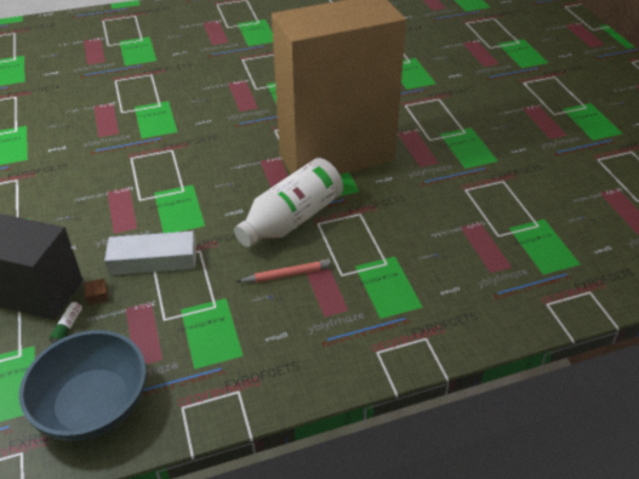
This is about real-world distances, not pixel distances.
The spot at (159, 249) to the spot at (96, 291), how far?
9 cm.
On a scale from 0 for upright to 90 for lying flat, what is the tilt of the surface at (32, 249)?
90°.
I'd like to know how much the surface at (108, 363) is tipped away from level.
41°.
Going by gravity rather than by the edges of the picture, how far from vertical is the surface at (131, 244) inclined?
90°.
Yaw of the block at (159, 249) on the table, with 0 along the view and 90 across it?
85°.
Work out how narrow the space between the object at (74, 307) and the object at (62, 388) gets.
3 cm.
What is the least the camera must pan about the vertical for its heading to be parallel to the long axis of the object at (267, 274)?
77°.
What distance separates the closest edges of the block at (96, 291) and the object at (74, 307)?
1 cm.
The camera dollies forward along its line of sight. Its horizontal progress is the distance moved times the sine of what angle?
45°.
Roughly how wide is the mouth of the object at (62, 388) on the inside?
11 cm.
